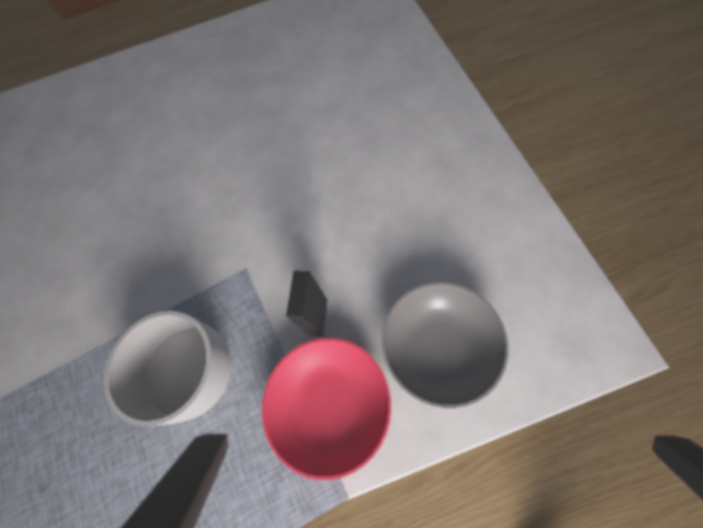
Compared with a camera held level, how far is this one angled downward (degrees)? About 68°
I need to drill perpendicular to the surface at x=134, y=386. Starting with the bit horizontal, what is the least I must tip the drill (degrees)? About 4°
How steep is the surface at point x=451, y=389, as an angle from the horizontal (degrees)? About 42°
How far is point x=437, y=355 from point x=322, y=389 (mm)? About 140 mm
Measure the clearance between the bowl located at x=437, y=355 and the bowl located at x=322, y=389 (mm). About 7 mm
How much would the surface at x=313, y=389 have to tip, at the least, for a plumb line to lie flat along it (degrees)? About 90°
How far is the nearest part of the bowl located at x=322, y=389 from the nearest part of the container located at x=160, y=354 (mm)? About 55 mm
